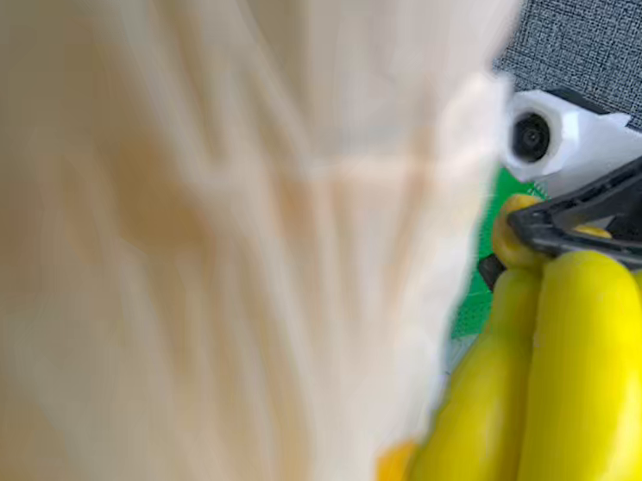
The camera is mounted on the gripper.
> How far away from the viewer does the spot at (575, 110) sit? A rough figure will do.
It's about 22 cm away.
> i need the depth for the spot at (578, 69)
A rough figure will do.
Its depth is about 79 cm.
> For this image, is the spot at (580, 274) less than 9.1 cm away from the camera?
Nope
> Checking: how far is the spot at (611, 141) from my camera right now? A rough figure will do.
Roughly 21 cm from the viewpoint.
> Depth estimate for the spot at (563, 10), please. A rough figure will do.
The spot at (563, 10) sits about 78 cm away.
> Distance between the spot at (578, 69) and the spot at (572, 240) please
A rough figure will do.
About 70 cm, straight-line.
